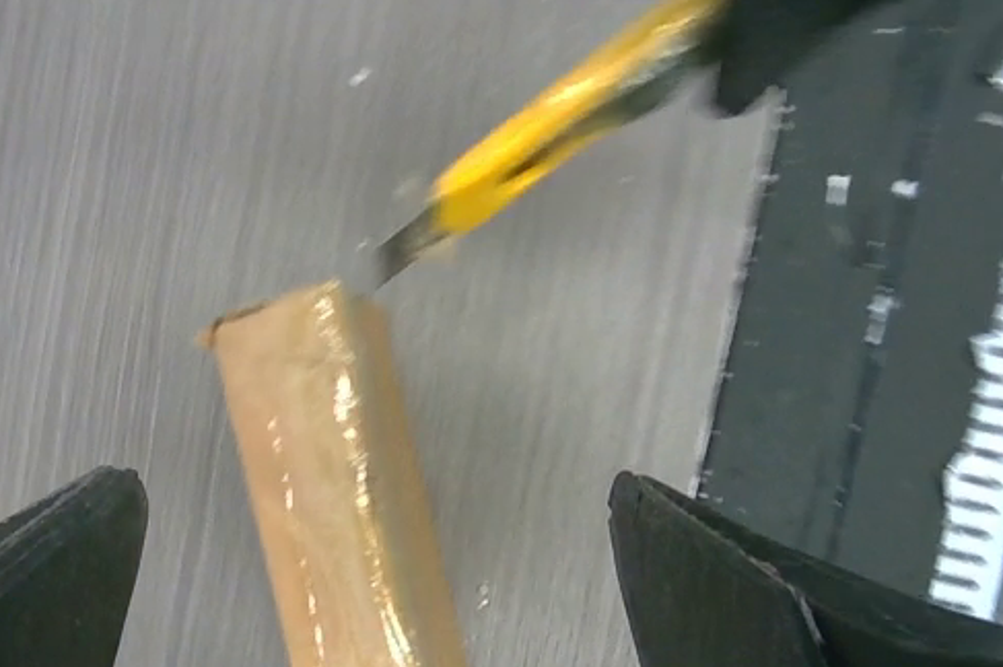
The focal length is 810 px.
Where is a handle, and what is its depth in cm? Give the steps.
Location: (590, 99)
Endpoints: (570, 73), (612, 126)
Size in the image = sqrt((612 - 570)^2 + (126 - 73)^2) = 68 px
Actual size ≈ 1.4 cm
Depth = focal length * actual size / size in the image = 810 * 1.4 / 68 = 16.7 cm
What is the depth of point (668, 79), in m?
0.160
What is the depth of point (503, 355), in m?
0.376
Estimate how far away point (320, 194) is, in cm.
39.0
